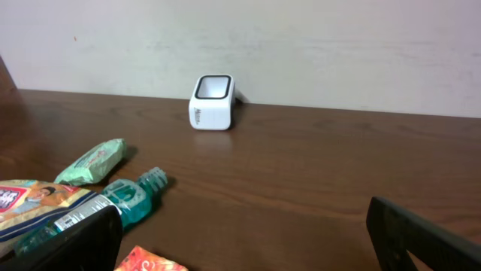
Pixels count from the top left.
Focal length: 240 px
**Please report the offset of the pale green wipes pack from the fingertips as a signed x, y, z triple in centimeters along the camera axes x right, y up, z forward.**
(-22.4, -1.7, 27.4)

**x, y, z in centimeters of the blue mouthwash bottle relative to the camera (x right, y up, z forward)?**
(-14.3, -7.6, 30.8)

